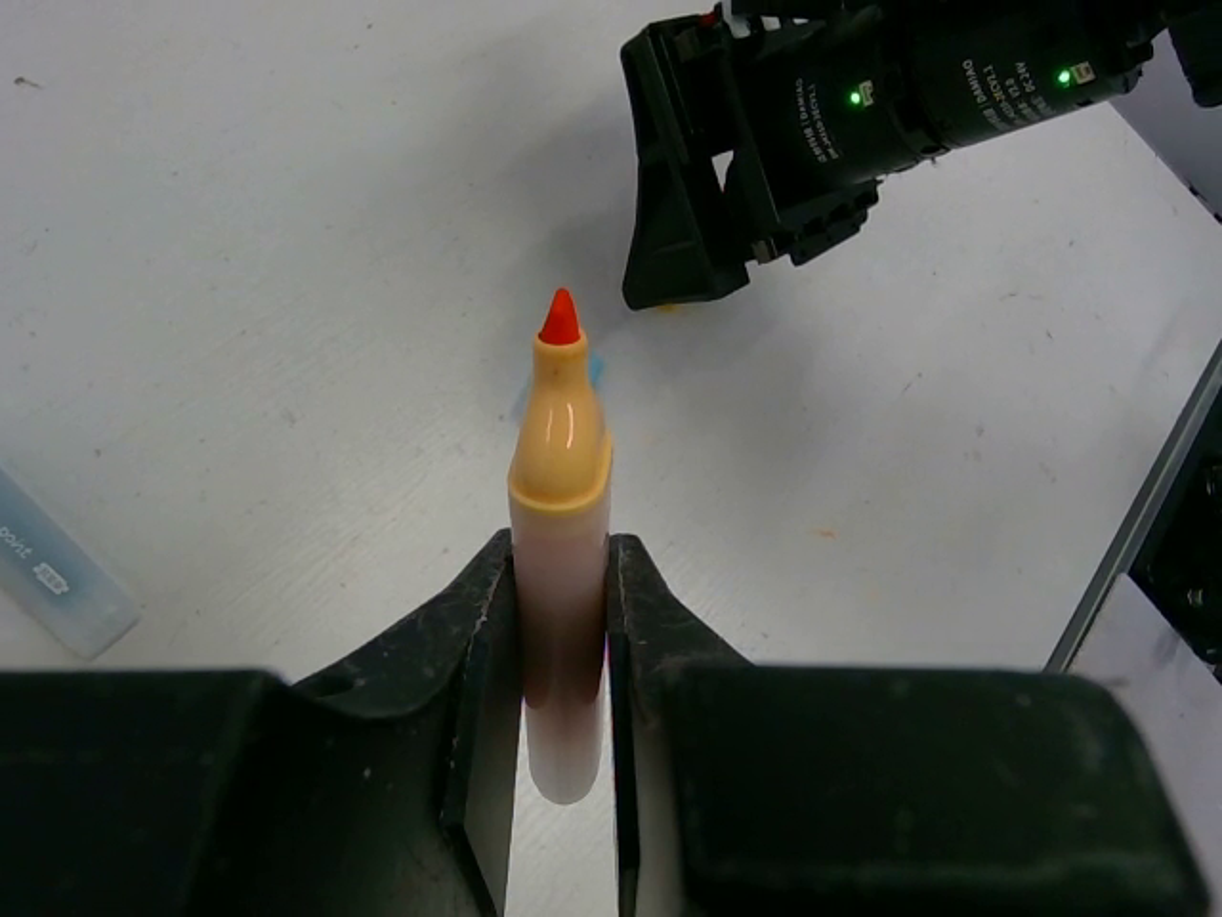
width of the marker @ (562, 459) (inches)? 0.5 in
